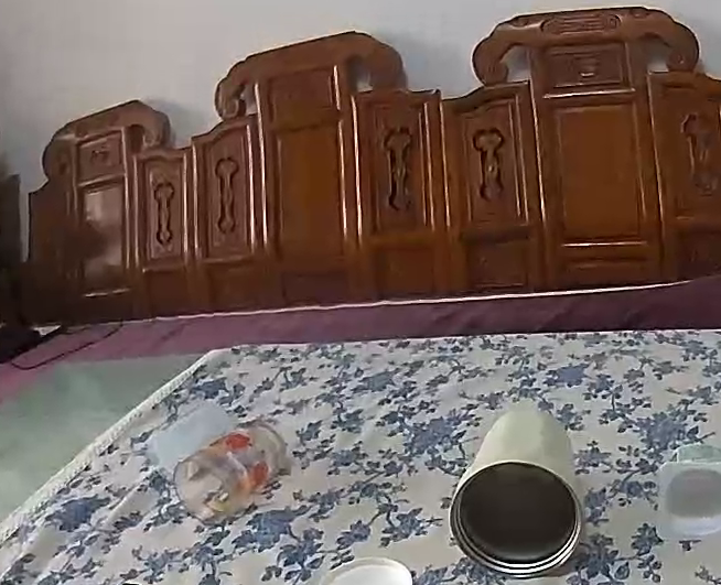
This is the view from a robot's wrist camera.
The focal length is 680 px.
(1) What is the direct line distance between the spot at pixel (x=23, y=365) and the spot at pixel (x=568, y=233) in meters? Number only.
Solution: 1.43
(2) From where this photo was taken, how far away is the spot at pixel (x=568, y=233) in meters? Number only.
Solution: 1.49
(3) What's the range from the camera to the spot at pixel (x=665, y=473) in meters? Number only.
Solution: 0.43
(4) Work out which of the spot at pixel (x=68, y=26) and the spot at pixel (x=653, y=133) is closer to the camera.
Solution: spot at pixel (x=653, y=133)
(5) Estimate the true distance between the spot at pixel (x=68, y=26) and the spot at pixel (x=213, y=53). (Unit: meters) Number only.
Solution: 0.60
(6) What distance is the spot at pixel (x=82, y=532) from the camera at in meters? Number only.
Solution: 0.60
(7) Estimate the camera's range to the spot at pixel (x=213, y=53). (Unit: meters) Number only.
Solution: 1.83
